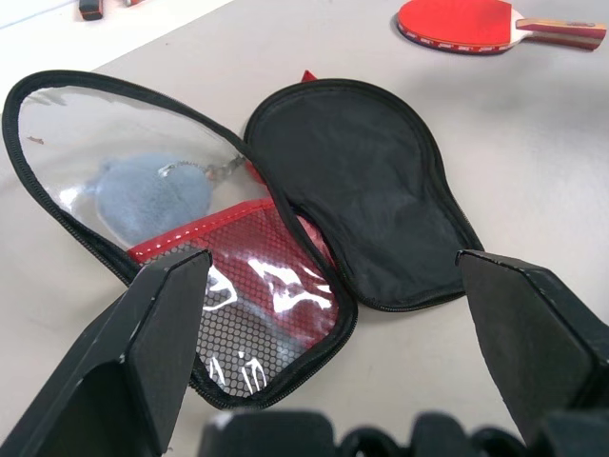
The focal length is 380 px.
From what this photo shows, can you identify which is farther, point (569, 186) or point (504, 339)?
point (569, 186)

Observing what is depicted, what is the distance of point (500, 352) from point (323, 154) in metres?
0.246

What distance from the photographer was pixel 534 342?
0.071 m

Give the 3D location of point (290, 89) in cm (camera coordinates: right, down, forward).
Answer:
(-1.3, -13.2, 35.1)

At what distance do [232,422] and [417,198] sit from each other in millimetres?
253

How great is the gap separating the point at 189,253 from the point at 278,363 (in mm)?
124

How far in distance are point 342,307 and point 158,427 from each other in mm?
167

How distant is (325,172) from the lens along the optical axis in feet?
0.974

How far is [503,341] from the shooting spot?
0.081m

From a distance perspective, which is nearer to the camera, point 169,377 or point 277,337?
point 169,377

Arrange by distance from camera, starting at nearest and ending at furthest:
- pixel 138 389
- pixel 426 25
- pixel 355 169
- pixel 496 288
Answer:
pixel 138 389 < pixel 496 288 < pixel 355 169 < pixel 426 25

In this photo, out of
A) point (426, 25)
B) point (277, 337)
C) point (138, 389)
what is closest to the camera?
point (138, 389)

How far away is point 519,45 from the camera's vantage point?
429 millimetres

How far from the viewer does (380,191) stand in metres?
0.285

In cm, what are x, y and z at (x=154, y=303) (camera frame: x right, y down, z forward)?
(-2.7, 1.3, 6.7)

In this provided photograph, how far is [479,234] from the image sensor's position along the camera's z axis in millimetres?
275

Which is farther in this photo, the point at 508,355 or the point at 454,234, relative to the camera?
the point at 454,234

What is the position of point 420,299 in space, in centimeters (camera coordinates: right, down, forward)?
(7.2, 4.3, 23.5)

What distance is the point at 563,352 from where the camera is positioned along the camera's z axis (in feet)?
0.209

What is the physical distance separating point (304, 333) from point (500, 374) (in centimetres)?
14.0

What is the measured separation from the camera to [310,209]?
0.887 feet

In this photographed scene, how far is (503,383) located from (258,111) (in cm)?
29.5

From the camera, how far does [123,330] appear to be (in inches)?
2.43
